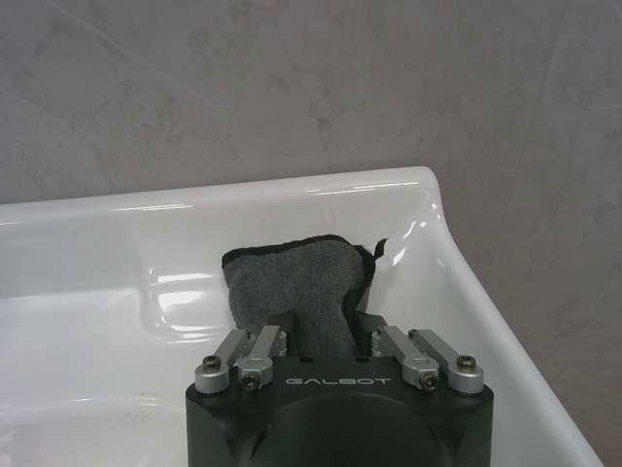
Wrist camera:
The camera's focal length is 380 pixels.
Can you measure pixel (122, 210) to pixel (238, 199) in cm? Number only.
8.1

What depth does the camera see pixel (122, 210) at in cm? Number only.
26.3

Can you measure pixel (226, 194) to pixel (114, 211) in cm? Number only.
7.9

What's the depth to pixel (226, 194) in cm? Number only.
26.4

Compute the depth of pixel (72, 293) in camera coordinates. (in cm) Number only.
28.2

